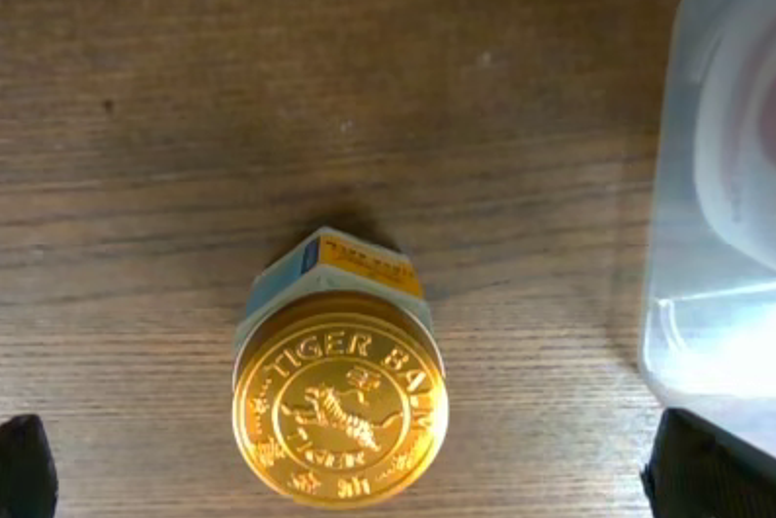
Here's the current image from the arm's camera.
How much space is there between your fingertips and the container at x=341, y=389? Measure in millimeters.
~16 mm
